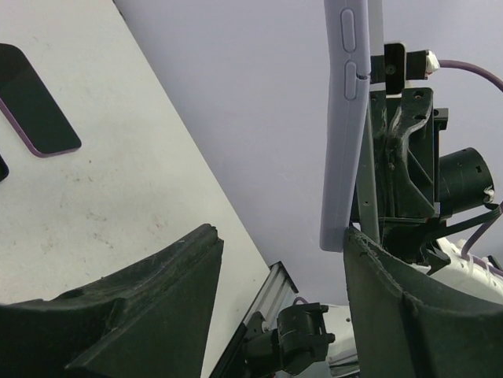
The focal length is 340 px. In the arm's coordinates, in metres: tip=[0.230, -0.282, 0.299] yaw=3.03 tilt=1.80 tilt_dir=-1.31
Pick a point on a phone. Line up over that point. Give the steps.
Phone: at (2, 68)
Where the gripper would land: left of the picture
Gap right in the picture: about -0.213 m, ignoring height (the point only appears right of the landing spot because of the viewpoint)
Gap up in the picture: about 0.289 m
Picture right, in the arm's axes = (cos(yaw), sin(yaw)) = (cos(3.03), sin(3.03)) = (-0.994, 0.111)
Picture up, in the arm's axes = (-sin(yaw), cos(yaw)) = (-0.111, -0.994)
Move = gap right * picture right + gap up * picture up = -0.213 * (-0.994, 0.111) + 0.289 * (-0.111, -0.994) = (0.180, -0.311) m
Target = tip + move = (0.230, -0.282) + (0.180, -0.311) = (0.410, -0.593) m
Distance to move = sqrt(0.180^2 + (-0.311)^2) = 0.359 m
Lined up before the move (within 0.02 m)? 0.359 >= 0.02, so no
